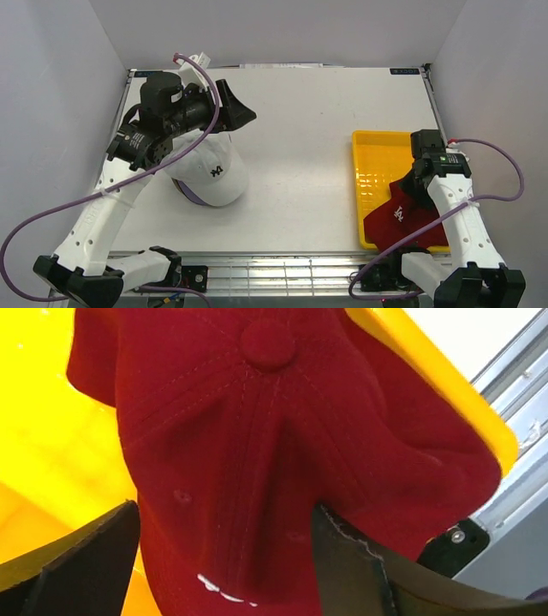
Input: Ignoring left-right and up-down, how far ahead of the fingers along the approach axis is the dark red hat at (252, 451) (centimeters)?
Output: 1.1
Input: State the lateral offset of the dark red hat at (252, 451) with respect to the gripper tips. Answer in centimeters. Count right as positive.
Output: 1.0
